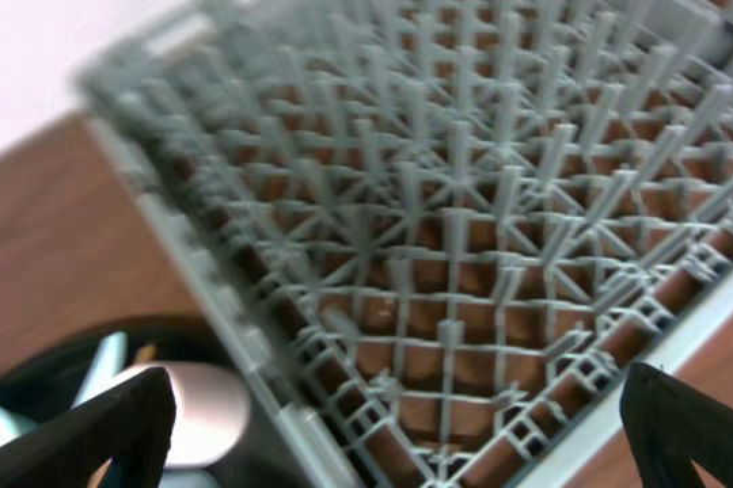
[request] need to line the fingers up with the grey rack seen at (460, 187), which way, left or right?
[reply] Going by the photo, right.
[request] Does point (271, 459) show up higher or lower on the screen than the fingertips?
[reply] In the photo, point (271, 459) appears lower than the fingertips.
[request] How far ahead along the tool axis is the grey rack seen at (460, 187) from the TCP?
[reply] 304 millimetres forward.
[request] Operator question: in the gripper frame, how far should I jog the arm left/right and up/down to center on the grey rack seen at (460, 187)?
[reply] You'd move 53 millimetres right and 47 millimetres down.
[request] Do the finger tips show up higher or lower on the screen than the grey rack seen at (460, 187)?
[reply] The finger tips are lower in the picture.
